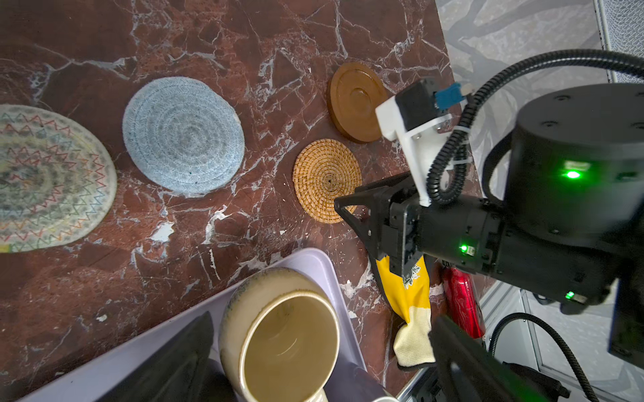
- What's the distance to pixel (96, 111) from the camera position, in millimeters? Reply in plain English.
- The range from the camera to pixel (96, 111) is 199 mm.
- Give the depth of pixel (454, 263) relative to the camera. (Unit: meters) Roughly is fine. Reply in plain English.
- From where the picture was taken, pixel (454, 263) is about 0.19 m away.
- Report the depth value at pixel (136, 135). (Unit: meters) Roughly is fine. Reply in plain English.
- The range from the camera to pixel (136, 135) is 0.21 m.
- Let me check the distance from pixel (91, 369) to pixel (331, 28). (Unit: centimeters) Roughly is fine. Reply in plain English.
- Pixel (91, 369) and pixel (331, 28) are 44 cm apart.
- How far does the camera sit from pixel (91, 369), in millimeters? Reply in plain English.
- The camera sees pixel (91, 369) at a depth of 184 mm.
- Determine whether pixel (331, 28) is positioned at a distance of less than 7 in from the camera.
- No.
